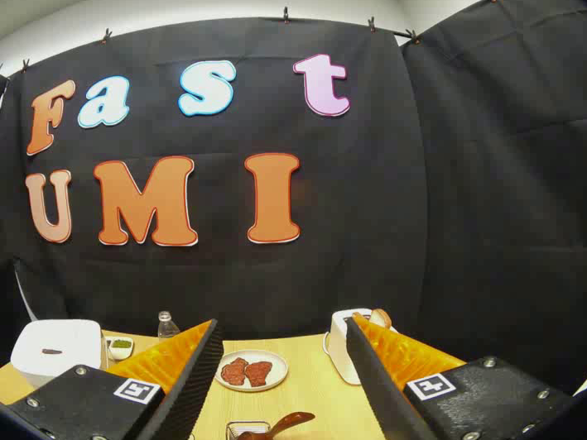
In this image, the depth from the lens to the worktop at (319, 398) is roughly 49.3 cm.
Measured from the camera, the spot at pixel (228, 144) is 78.6 cm away.
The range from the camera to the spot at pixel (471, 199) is 69.0 cm.
